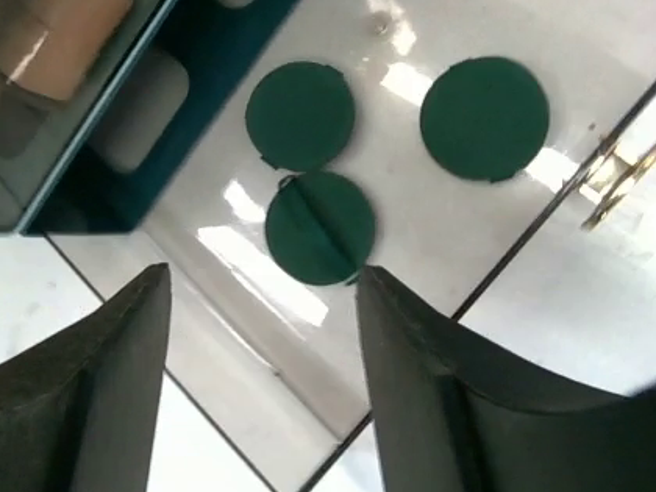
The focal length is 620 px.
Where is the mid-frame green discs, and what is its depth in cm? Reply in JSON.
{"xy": [300, 116], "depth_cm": 29.1}
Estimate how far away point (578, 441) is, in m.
0.045
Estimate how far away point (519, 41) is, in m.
0.260
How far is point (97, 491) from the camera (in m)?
0.083
